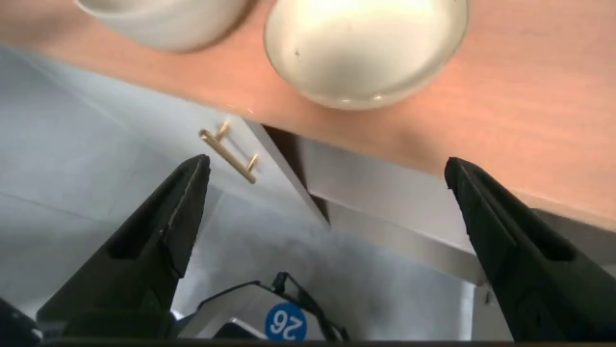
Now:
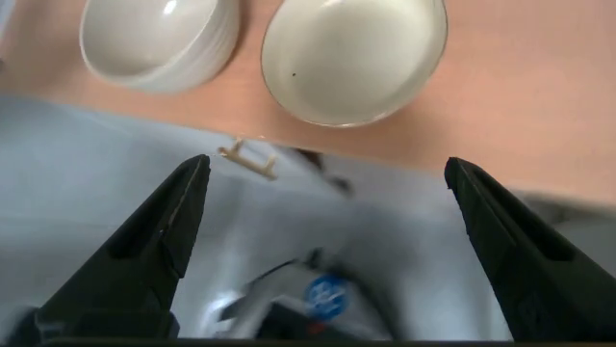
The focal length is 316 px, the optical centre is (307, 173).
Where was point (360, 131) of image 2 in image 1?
[358, 118]
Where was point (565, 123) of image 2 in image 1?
[575, 137]
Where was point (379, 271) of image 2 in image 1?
[345, 307]
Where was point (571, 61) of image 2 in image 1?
[583, 79]
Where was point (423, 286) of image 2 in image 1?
[388, 330]
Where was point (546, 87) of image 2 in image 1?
[556, 100]
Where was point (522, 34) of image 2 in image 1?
[535, 48]
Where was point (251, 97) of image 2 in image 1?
[247, 71]
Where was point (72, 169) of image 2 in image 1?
[37, 135]
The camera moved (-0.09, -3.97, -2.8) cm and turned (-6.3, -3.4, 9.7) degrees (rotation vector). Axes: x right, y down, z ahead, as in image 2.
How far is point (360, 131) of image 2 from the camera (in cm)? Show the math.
Match in image 1: (358, 118)
Lens distortion: small
With the camera's turn undone = (358, 118) rotated by (6.3, 3.4, -9.7) degrees = (366, 71)
Disparity in y = 71 − 131 = -60 px
Pixels from centre = 71 − 173 = -102 px
Depth = (focal length × move down − pixels from centre × move ahead) / disparity = (316 × (-3.97) − (-102) × (-2.8)) / (-60) = (-1254.52 − 285.6) / (-60) = -1540.12 / (-60) = 25.7 cm
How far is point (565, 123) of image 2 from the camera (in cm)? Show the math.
Match in image 1: (575, 137)
Lens distortion: small
With the camera's turn undone = (575, 137) rotated by (6.3, 3.4, -9.7) degrees = (603, 48)
Disparity in y = 48 − 123 = -75 px
Pixels from centre = 48 − 173 = -125 px
Depth = (focal length × move down − pixels from centre × move ahead) / disparity = (316 × (-3.97) − (-125) × (-2.8)) / (-75) = (-1254.52 − 350) / (-75) = -1604.52 / (-75) = 21.4 cm
